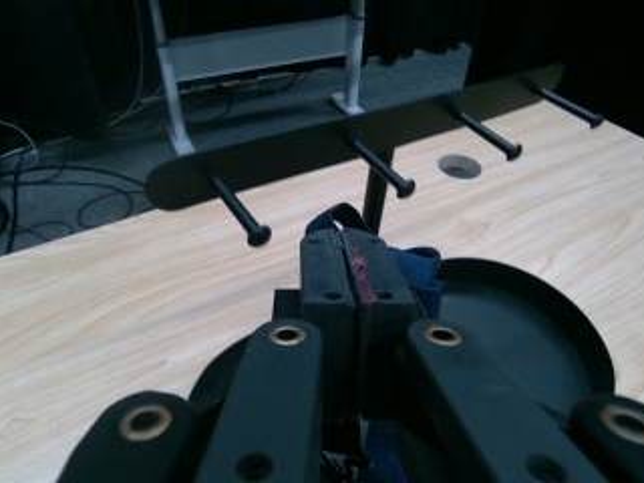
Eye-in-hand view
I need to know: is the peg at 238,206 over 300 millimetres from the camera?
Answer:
no
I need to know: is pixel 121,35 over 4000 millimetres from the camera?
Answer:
no
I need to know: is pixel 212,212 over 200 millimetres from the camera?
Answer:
yes
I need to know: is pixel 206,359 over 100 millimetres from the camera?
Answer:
yes
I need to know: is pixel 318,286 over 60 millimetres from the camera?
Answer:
yes
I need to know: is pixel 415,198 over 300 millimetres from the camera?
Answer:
yes
